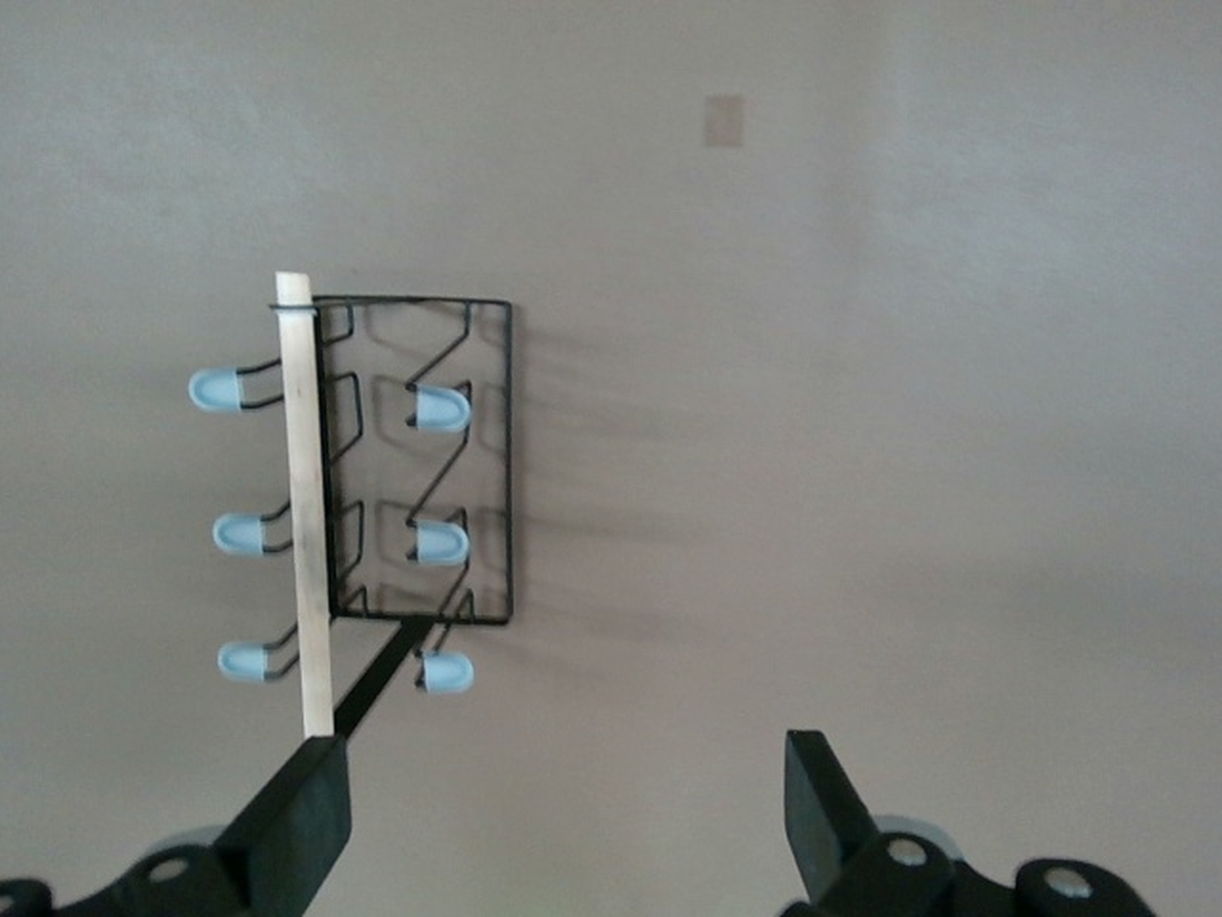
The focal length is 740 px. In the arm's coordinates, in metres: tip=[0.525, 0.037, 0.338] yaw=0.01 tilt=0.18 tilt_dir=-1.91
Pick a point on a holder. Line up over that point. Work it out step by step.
Holder: at (430, 461)
Spot straight below the gripper: (632, 431)
Gap right in the picture ≈ -0.138 m
Gap up in the picture ≈ -0.020 m
Picture right, in the arm's axes = (cos(yaw), sin(yaw)) = (cos(0.01), sin(0.01)) = (1.000, 0.010)
Picture up, in the arm's axes = (-sin(yaw), cos(yaw)) = (-0.010, 1.000)
Move = gap right × picture right + gap up × picture up = -0.138 × (1.000, 0.010) + (-0.020) × (-0.010, 1.000) = (-0.138, -0.021) m
Goal = tip + move = (0.525, 0.037) + (-0.138, -0.021) = (0.387, 0.016) m
Distance to move = √((-0.138)² + (-0.021)²) = 0.140 m
Lined up before the move (within 0.02 m)? 0.140 ≥ 0.02, so no
